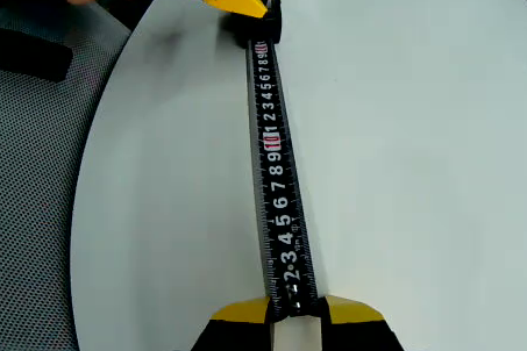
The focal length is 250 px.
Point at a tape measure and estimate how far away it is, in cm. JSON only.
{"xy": [283, 230], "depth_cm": 12.8}
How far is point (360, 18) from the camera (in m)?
0.223
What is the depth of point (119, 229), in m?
0.147
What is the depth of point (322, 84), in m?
0.184
